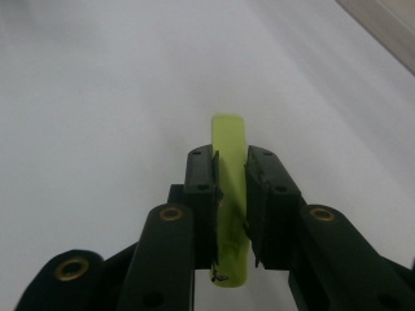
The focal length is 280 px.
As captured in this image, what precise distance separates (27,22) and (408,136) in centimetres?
25.1

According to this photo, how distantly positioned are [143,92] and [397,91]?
16.3 cm

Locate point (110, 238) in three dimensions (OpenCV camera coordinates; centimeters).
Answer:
(-4.7, 4.1, 13.6)

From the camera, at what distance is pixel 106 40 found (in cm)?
18.1

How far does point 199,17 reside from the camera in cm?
19.5

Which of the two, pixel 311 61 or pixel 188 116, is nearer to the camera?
pixel 188 116

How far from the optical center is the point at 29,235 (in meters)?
0.134

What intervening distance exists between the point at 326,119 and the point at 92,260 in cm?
15.4

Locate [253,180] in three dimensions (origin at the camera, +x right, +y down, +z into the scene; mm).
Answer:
(14, 7, 84)

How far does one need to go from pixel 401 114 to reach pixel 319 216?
147 mm

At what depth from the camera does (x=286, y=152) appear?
16.2cm

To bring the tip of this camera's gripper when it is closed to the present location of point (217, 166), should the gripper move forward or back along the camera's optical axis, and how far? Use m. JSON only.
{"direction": "back", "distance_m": 0.022}

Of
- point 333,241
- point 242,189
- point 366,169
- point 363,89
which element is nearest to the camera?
point 333,241

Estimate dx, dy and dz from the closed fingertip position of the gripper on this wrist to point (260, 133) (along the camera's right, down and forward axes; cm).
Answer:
(2.4, -2.0, 5.2)

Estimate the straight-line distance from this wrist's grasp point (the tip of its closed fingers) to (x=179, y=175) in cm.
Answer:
4.4

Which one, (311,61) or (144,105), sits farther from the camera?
(311,61)

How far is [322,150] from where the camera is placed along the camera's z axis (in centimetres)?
16.4

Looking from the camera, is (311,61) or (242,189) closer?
(242,189)

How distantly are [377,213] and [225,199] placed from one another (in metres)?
0.109

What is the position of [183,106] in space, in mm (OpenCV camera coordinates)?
(-14, -29, 167)

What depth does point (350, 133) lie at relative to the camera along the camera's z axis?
170mm

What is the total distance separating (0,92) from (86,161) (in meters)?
0.069

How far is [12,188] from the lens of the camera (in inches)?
5.57

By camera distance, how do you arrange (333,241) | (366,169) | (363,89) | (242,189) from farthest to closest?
1. (363,89)
2. (366,169)
3. (242,189)
4. (333,241)

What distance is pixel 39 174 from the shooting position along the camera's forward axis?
14.5 centimetres

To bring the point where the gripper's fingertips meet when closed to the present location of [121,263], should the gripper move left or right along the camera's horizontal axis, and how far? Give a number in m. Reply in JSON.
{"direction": "left", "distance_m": 0.026}

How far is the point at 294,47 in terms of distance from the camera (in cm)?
19.1
